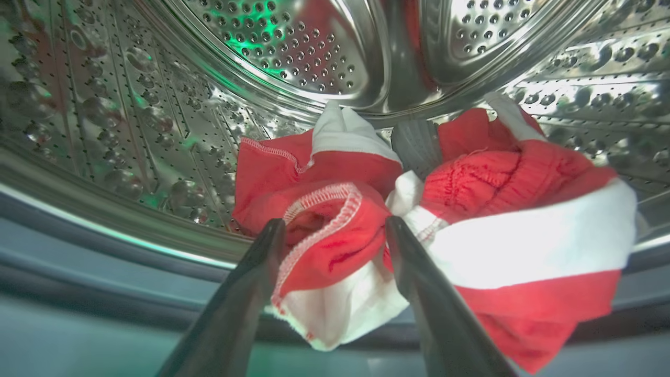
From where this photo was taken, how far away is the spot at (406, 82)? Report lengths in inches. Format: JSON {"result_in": 12.8}
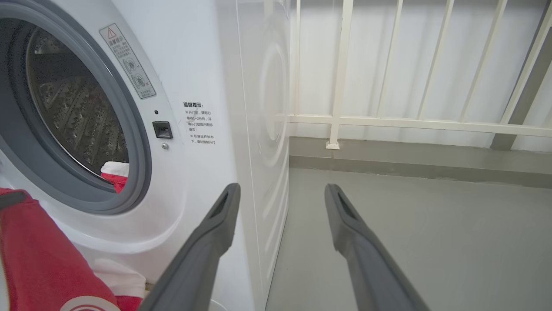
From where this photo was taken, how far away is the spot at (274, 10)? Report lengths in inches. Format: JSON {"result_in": 14.6}
